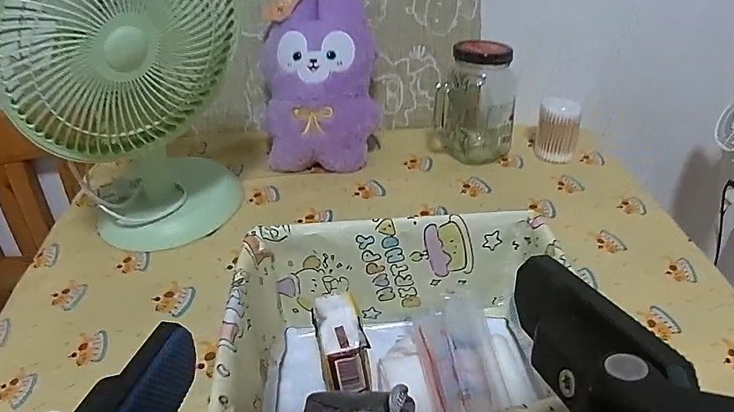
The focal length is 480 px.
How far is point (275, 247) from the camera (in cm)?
30.1
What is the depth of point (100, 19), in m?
0.291
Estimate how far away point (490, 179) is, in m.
0.548
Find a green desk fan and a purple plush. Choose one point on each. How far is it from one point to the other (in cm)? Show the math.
Green desk fan: at (121, 73), depth ≈ 30.8 cm
Purple plush: at (317, 88), depth ≈ 52.4 cm
Difference in the image plane ≈ 12.6 cm
Depth difference = 52.4 - 30.8 = 21.6 cm
Straight-line distance = sqrt(difference in the image plane^2 + depth difference^2) = sqrt(12.6^2 + 21.6^2) = 25.0 cm
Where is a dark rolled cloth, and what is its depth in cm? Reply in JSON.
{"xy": [355, 407], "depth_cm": 21.5}
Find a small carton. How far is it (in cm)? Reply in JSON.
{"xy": [344, 346], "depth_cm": 23.6}
